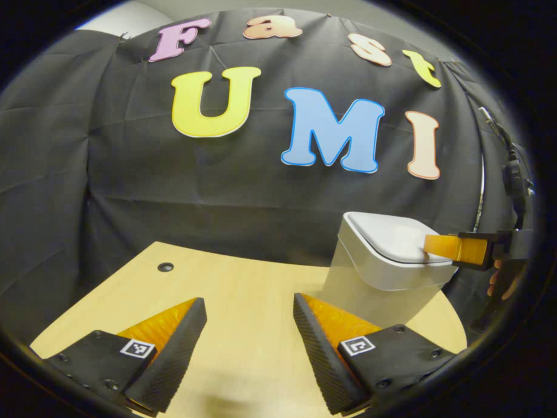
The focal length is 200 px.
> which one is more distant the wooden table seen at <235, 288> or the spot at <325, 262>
I'd go with the spot at <325, 262>.
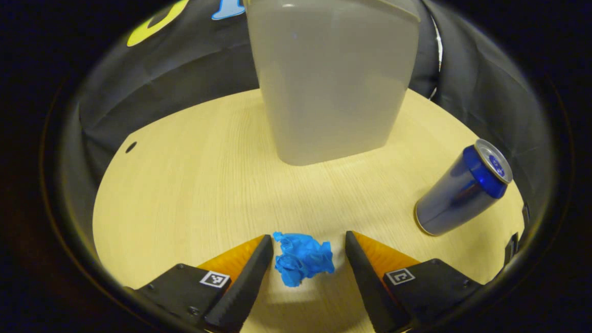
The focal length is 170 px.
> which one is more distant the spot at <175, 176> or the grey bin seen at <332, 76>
I'd go with the spot at <175, 176>.
